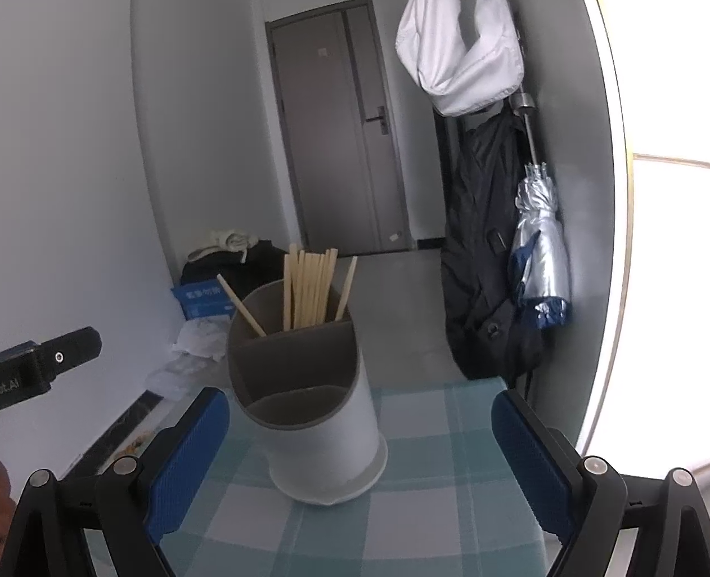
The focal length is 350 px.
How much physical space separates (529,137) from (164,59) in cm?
169.8

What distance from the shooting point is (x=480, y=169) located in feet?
1.503

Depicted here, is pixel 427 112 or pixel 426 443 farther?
pixel 427 112

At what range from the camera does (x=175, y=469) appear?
0.070 metres

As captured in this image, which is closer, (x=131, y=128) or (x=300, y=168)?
(x=131, y=128)

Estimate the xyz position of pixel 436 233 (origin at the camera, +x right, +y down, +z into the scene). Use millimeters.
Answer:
(610, -413, 2525)

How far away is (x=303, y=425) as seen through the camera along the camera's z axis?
22.9 cm

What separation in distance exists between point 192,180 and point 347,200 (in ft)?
4.228

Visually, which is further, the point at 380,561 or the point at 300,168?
the point at 300,168

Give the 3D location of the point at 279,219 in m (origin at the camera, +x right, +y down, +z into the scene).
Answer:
(-0.567, -0.522, 2.544)

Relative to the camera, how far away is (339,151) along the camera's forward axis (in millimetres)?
2445

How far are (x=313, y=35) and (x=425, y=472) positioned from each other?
2802 mm

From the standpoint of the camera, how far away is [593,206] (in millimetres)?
312

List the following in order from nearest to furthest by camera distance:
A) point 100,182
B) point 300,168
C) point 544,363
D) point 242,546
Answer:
point 242,546 → point 544,363 → point 100,182 → point 300,168

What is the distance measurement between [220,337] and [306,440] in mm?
1136

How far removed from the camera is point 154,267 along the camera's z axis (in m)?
1.251

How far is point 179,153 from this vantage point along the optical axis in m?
1.432

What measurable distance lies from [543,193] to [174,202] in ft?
4.919

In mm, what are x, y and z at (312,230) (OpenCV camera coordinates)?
(-338, -460, 2722)

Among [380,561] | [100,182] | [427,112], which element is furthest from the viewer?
[427,112]

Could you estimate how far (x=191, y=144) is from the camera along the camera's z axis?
1523 mm

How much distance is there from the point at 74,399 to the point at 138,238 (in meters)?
0.662

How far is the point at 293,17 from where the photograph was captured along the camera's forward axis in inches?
81.32
